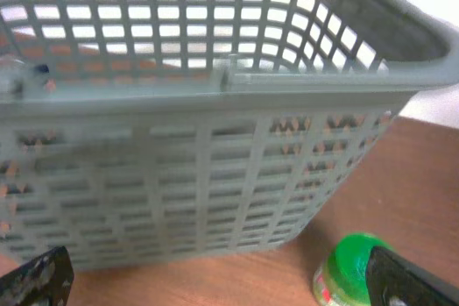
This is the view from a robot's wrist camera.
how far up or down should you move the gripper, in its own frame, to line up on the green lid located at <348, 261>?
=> down by 13.8 cm
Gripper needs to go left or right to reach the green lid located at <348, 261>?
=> right
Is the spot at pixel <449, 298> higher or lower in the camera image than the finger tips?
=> lower
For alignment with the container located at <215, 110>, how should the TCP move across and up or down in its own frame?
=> left by 0.4 cm; up by 3.0 cm
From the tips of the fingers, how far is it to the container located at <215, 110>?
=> 8.5 cm
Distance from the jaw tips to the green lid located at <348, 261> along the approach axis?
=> 13.9 cm
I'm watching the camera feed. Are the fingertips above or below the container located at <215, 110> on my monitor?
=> below
